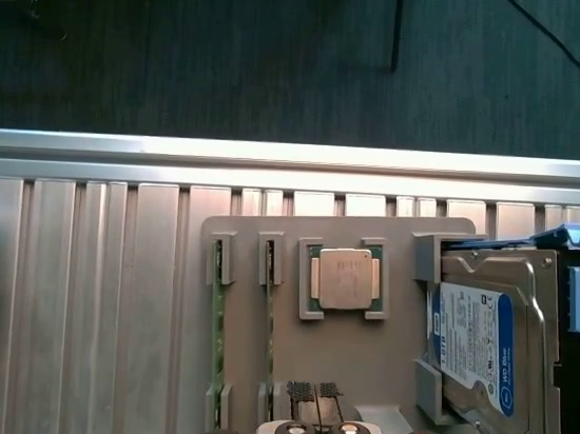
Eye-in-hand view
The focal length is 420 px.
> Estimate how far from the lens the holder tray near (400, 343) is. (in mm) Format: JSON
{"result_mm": 307}
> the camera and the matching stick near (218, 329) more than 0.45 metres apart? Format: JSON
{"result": false}
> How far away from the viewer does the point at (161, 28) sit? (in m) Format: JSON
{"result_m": 1.216}
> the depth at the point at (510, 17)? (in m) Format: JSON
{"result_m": 1.280}
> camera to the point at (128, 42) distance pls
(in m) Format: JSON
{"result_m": 1.207}
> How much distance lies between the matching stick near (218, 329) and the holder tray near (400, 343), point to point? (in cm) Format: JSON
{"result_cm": 13.5}
